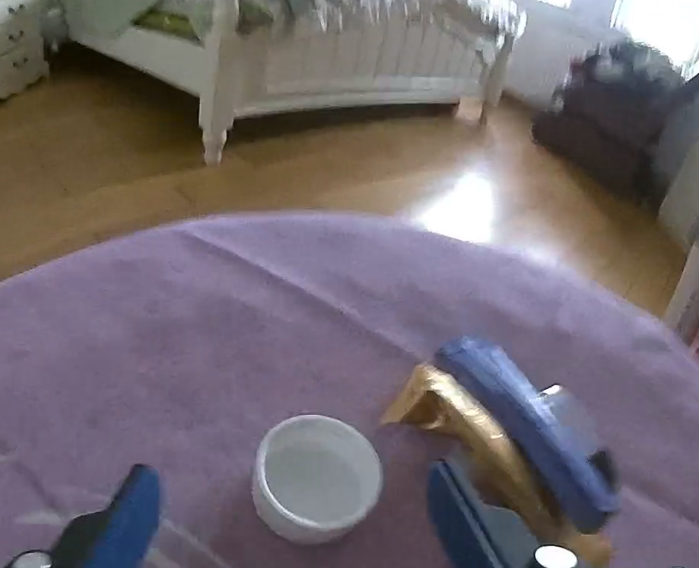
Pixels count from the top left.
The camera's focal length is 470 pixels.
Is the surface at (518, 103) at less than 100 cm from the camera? No.
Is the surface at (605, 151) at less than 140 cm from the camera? No.
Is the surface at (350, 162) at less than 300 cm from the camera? Yes.
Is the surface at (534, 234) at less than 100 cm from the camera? No.
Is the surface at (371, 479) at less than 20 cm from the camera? Yes.
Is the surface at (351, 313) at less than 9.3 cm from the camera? No.
